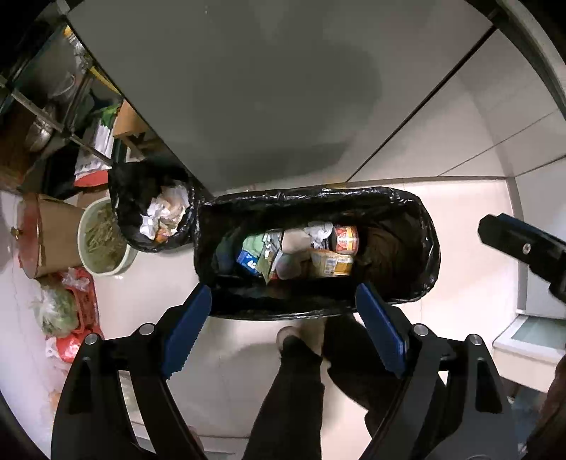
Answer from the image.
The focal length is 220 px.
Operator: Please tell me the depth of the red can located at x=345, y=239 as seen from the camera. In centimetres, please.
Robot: 62.6 cm
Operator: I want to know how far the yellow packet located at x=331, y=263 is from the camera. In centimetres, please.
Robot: 64.2 cm
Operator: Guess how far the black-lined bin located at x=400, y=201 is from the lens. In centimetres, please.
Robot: 35.1 cm
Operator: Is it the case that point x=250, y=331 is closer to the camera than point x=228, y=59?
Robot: no
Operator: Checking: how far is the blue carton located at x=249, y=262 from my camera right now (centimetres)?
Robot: 60.2 cm
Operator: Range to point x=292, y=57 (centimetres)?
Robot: 16.4 cm
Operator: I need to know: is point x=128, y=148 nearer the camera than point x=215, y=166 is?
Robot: no
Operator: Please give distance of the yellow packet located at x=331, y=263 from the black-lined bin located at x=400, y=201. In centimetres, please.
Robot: 33.4 cm
